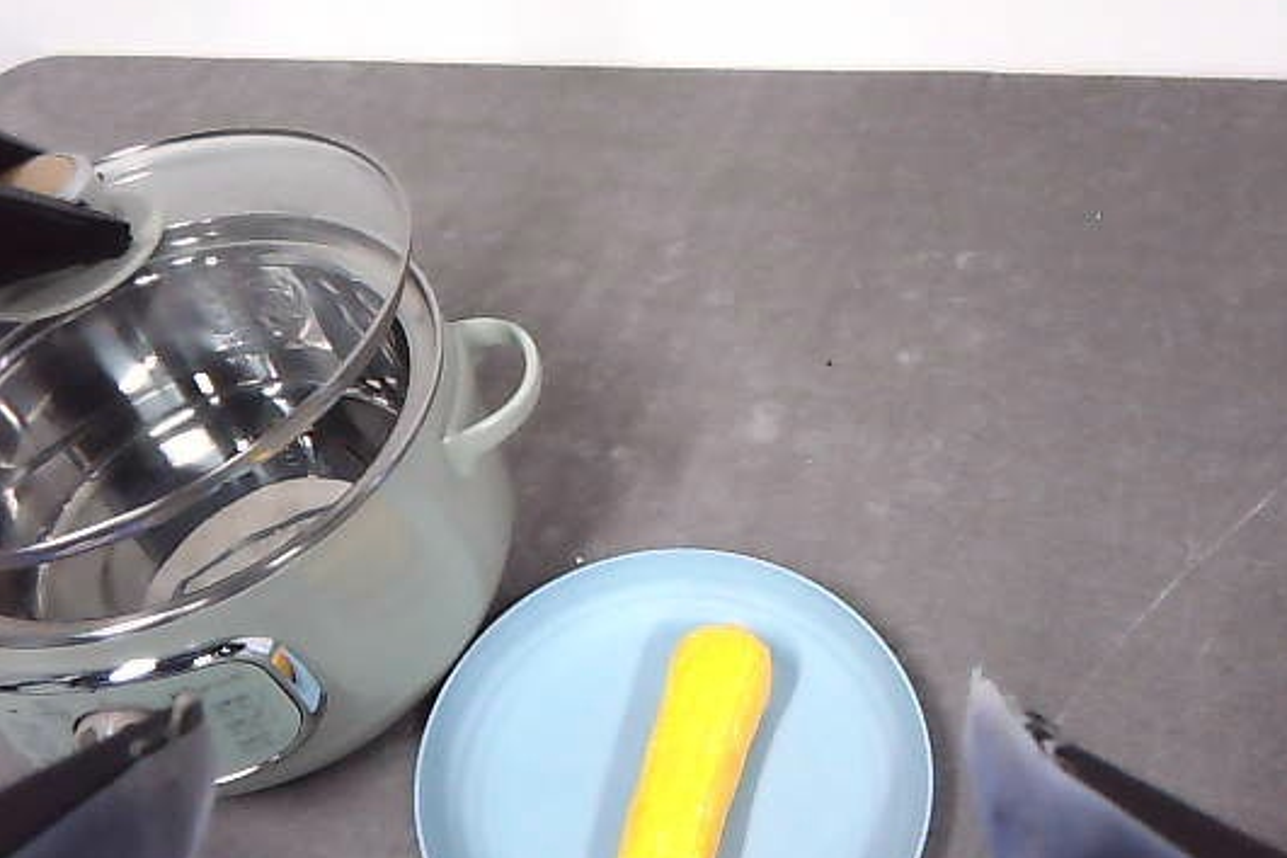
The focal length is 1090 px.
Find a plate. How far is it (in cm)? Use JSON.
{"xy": [544, 713], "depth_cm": 46.6}
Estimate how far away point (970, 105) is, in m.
0.702
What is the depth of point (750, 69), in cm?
77.4
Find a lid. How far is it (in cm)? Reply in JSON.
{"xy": [265, 292], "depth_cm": 51.0}
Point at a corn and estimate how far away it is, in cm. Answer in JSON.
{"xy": [721, 665], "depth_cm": 42.8}
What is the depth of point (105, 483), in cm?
51.6
